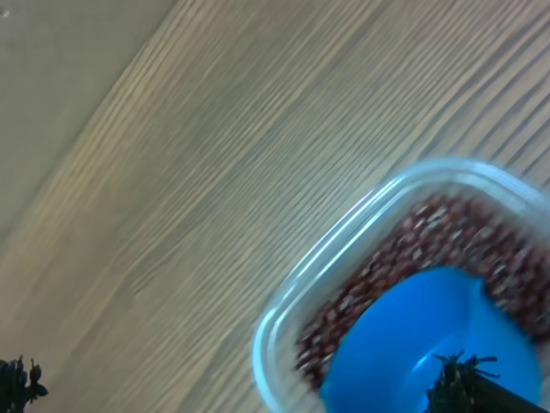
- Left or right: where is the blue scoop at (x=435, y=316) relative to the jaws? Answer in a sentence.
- With respect to the fingers, the blue scoop at (x=435, y=316) is located on the right.
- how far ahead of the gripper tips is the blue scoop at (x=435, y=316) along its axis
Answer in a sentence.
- The blue scoop at (x=435, y=316) lies ahead of the gripper tips, along the gripper axis, by 7.9 cm.
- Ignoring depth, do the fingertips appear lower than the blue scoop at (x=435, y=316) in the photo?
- Yes.
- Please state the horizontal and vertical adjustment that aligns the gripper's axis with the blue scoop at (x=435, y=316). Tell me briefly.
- You'd move 8.8 cm right and 3.9 cm down.
